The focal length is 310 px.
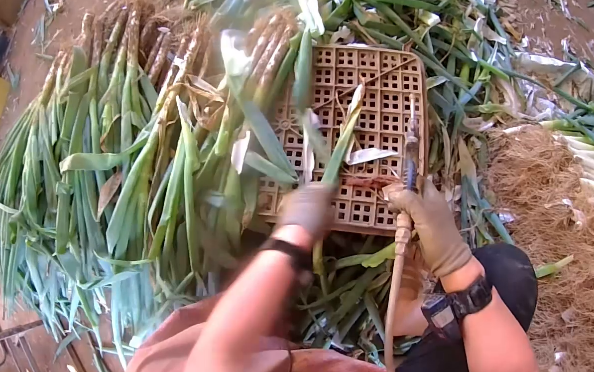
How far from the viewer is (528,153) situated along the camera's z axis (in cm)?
70.1

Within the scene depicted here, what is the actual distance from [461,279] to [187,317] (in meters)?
0.445

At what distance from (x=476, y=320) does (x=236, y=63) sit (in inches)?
24.72

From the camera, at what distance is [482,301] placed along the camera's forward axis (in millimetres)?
307

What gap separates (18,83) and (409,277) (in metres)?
2.158

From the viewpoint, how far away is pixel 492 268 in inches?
13.49

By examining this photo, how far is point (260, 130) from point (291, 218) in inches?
8.26

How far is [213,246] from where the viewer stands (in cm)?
59.2

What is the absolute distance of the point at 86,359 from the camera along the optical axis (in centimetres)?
86.9

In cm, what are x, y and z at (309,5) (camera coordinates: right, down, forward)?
(4.7, -45.4, 67.6)

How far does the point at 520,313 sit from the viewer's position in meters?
0.325

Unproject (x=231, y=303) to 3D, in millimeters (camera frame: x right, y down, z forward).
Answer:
(-77, 140, 343)

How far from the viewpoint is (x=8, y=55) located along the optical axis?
4.339 feet

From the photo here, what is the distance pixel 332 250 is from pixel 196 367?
0.563 metres

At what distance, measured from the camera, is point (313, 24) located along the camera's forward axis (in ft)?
2.105

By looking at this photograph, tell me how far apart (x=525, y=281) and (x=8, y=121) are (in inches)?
85.31

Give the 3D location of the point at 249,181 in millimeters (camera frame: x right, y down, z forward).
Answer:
(-95, -10, 609)

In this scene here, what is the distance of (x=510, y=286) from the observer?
0.324m
